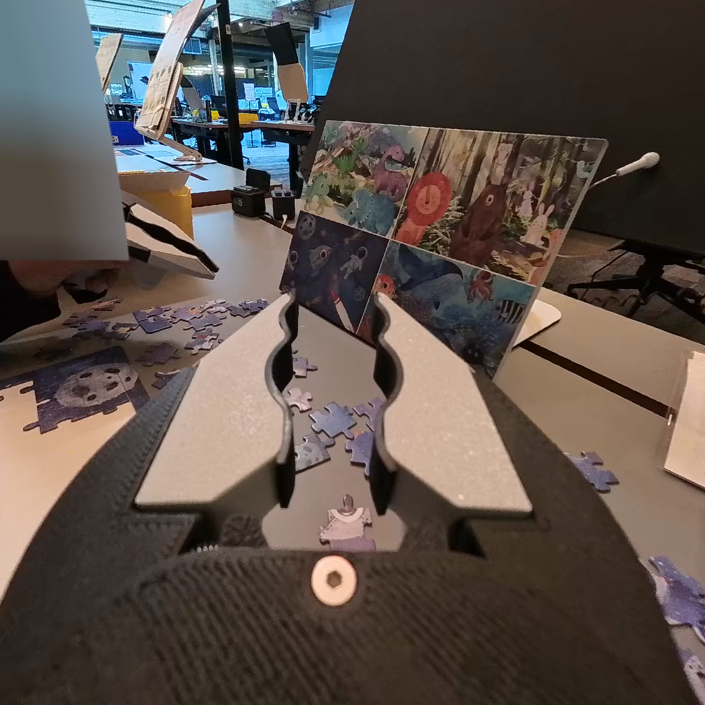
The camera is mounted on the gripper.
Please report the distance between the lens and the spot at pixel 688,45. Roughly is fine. about 0.24 metres
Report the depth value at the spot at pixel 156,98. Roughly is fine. about 1.14 metres
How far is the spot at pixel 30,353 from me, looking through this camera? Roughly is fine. about 0.35 metres
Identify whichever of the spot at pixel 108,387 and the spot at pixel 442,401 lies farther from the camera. the spot at pixel 108,387
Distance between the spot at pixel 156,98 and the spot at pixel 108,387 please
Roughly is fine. about 1.30 metres
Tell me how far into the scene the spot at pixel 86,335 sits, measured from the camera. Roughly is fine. about 0.38 metres
